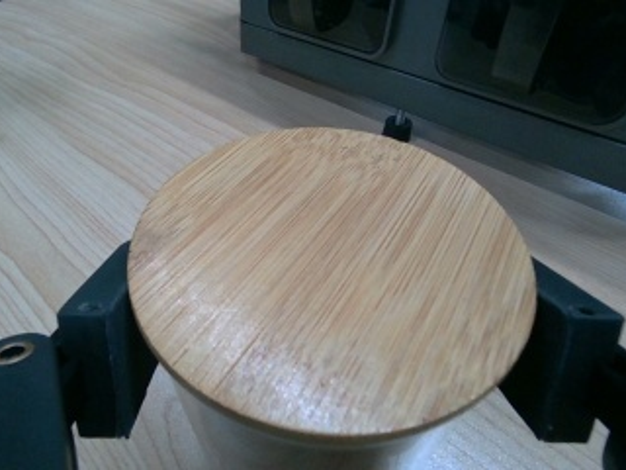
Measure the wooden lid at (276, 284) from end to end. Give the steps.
True span ≈ 5.5 cm
Endpoints: (130, 284), (533, 284)
Span in the image = 533 - 130 = 403 px
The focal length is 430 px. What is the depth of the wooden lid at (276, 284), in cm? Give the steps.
Distance = focal length × true span / span in the image = 430 × 5.5 / 403 = 5.9 cm
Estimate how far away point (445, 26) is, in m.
0.19
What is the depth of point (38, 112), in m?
0.28
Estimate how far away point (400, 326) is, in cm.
5.4
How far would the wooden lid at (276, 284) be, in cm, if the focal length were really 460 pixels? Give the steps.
Distance = focal length × true span / span in the image = 460 × 5.5 / 403 = 6.3 cm
